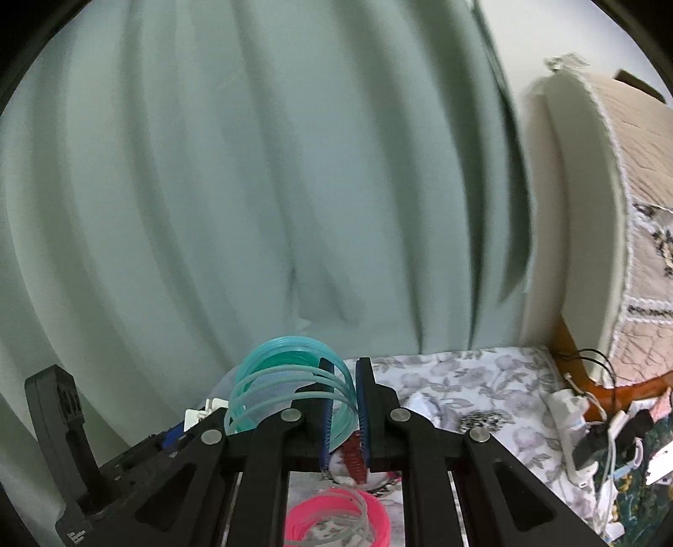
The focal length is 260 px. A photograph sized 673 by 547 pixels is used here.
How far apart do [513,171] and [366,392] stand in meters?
0.40

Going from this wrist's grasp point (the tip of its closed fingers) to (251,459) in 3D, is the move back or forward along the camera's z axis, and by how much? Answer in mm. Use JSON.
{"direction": "back", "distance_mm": 71}

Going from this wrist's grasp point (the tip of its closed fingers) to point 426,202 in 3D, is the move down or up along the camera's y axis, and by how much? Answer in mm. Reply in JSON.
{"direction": "up", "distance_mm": 180}

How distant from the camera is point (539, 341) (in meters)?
0.46

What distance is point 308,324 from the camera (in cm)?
65.0

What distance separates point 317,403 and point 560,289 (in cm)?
52.2

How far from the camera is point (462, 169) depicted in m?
0.33

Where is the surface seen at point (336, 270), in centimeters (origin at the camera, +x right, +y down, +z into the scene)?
(-1.0, -4.7, 48.5)

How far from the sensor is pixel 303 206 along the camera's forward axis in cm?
42.5

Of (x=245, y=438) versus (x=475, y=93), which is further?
(x=475, y=93)

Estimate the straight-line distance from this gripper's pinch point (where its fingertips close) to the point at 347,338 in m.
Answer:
0.47

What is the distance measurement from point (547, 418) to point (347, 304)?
1.515 ft

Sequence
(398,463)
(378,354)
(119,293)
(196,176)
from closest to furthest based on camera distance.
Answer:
1. (398,463)
2. (119,293)
3. (196,176)
4. (378,354)

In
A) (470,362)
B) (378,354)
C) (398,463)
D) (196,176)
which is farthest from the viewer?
(378,354)

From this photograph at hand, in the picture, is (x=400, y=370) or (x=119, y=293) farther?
(x=400, y=370)

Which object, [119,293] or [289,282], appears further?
[289,282]

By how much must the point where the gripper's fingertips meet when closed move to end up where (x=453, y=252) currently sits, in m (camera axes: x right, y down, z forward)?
(0.185, -0.108, 0.268)

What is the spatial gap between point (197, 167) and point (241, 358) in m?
0.45

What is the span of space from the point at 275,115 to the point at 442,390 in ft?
1.95

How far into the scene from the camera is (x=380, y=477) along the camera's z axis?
343mm

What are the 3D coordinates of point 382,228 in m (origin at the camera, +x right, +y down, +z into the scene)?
(0.074, -0.123, 0.457)

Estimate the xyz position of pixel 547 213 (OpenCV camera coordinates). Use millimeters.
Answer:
(354, -142, 324)

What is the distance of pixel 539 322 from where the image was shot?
43.9cm

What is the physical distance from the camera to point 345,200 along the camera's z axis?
0.42m

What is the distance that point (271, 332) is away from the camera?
1.904 feet

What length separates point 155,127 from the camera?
0.33m

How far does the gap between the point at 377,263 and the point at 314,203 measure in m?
0.16
